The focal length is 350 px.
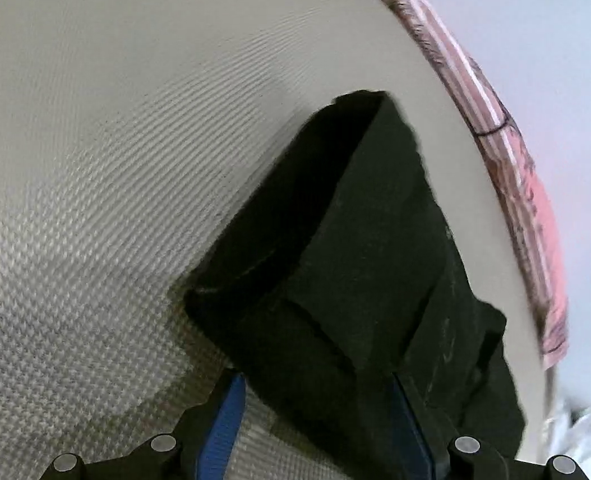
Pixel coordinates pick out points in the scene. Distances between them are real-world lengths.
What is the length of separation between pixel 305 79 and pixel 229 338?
0.19 meters

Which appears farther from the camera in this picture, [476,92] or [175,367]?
[476,92]

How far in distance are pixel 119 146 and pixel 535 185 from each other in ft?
1.99

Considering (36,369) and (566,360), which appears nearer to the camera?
(36,369)

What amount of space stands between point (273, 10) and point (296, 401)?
0.27m

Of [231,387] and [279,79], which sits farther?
[279,79]

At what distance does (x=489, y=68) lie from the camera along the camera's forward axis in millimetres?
544

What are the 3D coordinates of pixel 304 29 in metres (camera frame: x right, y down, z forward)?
(0.005, -0.175, 0.249)

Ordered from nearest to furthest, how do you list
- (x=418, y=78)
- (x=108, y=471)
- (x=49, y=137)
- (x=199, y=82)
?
(x=108, y=471) < (x=49, y=137) < (x=199, y=82) < (x=418, y=78)

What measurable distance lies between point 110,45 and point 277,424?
20.8cm

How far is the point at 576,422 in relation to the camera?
2.960 feet

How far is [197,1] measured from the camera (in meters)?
0.18

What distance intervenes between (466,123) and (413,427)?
51.8 cm

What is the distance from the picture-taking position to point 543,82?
0.50 m

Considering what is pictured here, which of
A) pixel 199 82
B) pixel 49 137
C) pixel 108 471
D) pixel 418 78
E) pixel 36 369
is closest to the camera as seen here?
pixel 108 471

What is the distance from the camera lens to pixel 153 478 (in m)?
0.06

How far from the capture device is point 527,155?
472 mm

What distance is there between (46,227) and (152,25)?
0.410ft

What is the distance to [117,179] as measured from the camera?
0.427ft

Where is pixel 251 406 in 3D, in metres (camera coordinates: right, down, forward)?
(-0.021, 0.075, 0.144)

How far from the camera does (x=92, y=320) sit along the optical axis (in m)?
0.11

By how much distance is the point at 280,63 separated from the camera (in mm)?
219

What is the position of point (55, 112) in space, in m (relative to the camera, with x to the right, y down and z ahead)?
(-0.101, -0.058, 0.114)
